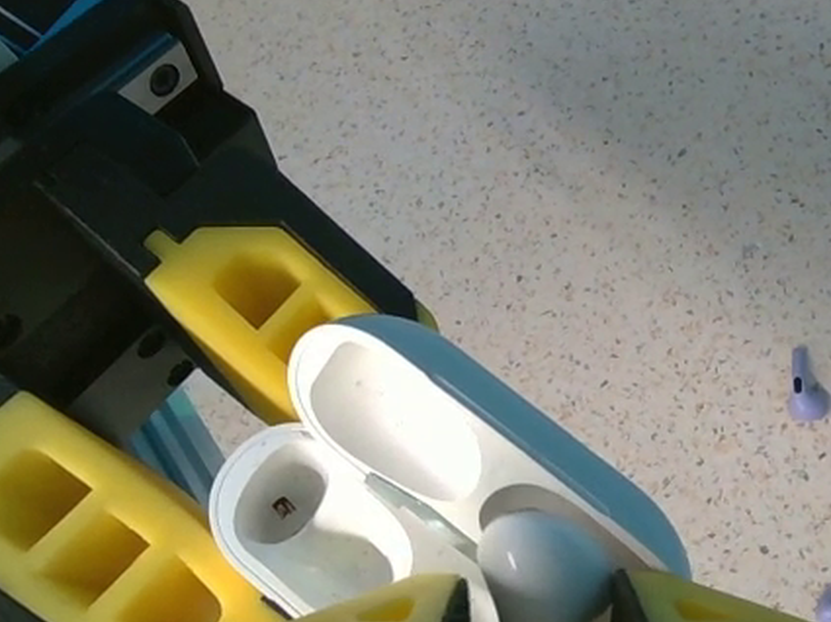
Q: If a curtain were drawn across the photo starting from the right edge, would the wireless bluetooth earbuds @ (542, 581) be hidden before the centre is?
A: Yes.
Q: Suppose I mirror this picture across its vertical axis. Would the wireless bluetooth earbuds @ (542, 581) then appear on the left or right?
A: Left.
